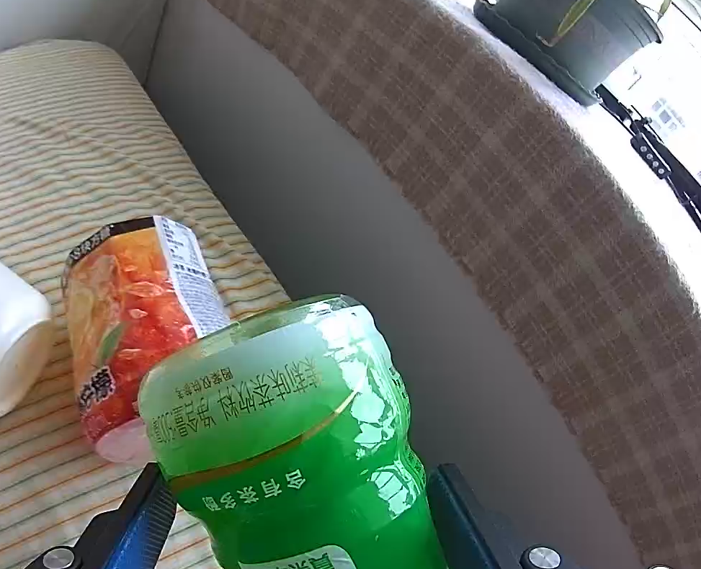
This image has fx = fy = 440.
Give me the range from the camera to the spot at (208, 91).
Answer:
Approximately 0.501 meters.
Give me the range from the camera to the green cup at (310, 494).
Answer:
Approximately 0.085 meters.
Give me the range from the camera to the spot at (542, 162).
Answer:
Approximately 0.285 meters.
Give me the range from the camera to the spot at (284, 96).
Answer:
Approximately 0.425 meters.
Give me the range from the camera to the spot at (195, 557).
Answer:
Approximately 0.207 meters.
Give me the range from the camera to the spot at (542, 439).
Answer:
Approximately 0.337 meters.
